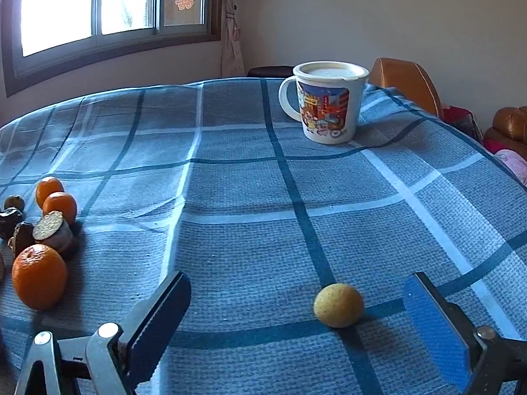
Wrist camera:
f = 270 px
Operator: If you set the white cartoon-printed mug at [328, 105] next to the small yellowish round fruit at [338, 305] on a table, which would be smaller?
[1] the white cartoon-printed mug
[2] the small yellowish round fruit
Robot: 2
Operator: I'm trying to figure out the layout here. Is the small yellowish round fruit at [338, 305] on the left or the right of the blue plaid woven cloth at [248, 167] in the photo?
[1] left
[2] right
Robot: 2
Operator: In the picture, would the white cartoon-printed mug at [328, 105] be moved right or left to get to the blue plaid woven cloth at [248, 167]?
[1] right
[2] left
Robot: 2
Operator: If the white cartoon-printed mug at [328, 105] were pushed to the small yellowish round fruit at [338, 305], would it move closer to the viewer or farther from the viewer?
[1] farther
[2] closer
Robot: 2
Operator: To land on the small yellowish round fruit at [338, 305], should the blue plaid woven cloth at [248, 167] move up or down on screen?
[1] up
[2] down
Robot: 2
